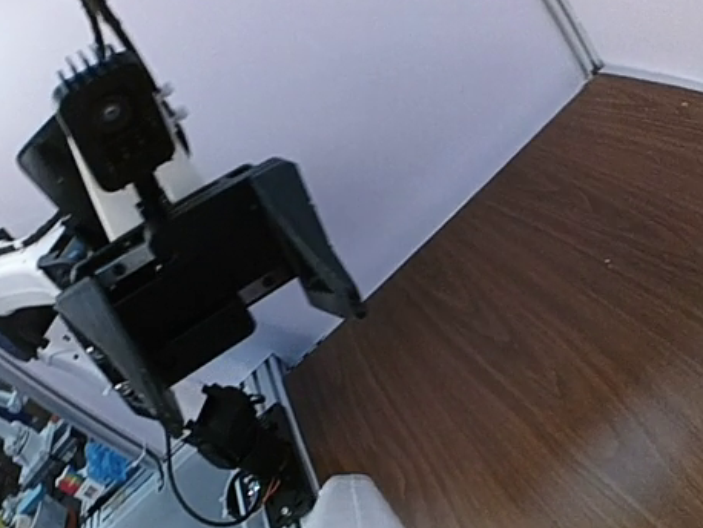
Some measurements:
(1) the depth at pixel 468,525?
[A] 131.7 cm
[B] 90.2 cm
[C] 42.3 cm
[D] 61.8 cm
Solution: C
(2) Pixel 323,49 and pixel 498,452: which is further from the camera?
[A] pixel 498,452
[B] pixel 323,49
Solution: B
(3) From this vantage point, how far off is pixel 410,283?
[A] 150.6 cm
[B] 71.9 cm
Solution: B
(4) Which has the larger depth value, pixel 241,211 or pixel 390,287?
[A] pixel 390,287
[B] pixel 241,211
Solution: A
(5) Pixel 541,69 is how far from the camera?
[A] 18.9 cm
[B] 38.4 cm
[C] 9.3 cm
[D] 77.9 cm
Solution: D
